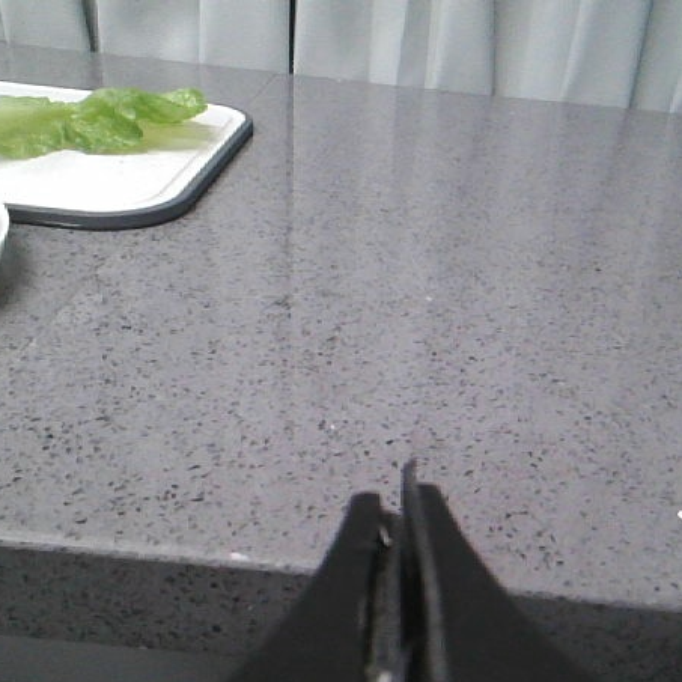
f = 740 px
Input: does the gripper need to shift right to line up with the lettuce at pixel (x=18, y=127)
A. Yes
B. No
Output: B
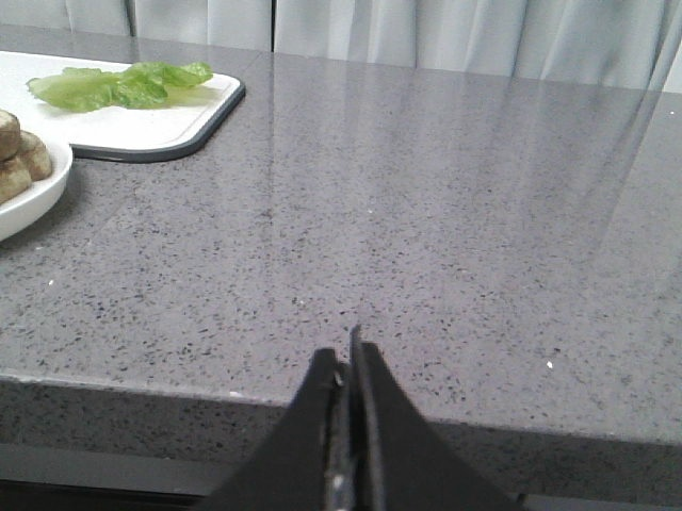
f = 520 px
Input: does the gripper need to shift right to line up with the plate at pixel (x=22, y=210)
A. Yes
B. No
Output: B
